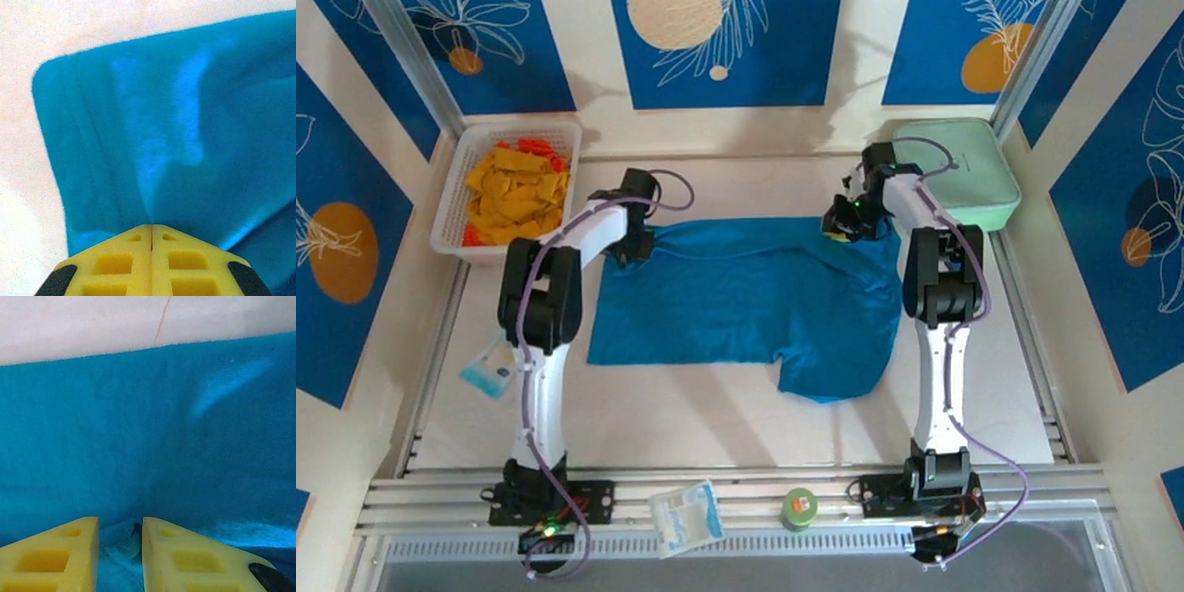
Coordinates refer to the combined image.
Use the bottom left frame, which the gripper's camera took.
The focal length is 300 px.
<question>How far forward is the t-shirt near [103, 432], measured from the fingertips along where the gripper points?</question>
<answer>The t-shirt near [103, 432] is 0.9 in ahead.</answer>
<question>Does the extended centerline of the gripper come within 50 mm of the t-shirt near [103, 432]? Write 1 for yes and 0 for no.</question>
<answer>1</answer>
